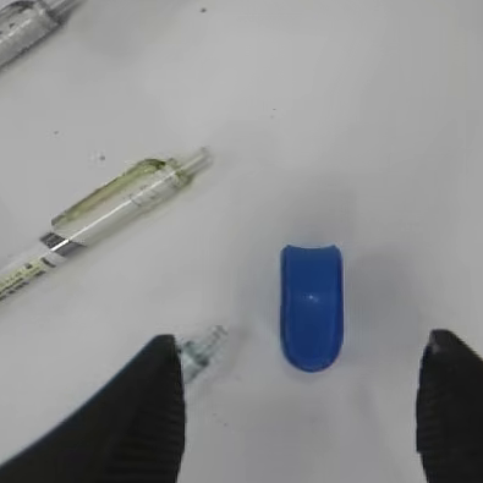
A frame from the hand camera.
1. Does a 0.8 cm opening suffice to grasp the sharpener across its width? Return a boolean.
False
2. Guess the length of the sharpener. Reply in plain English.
The true length of the sharpener, not its pixel size, is 3.9 cm.
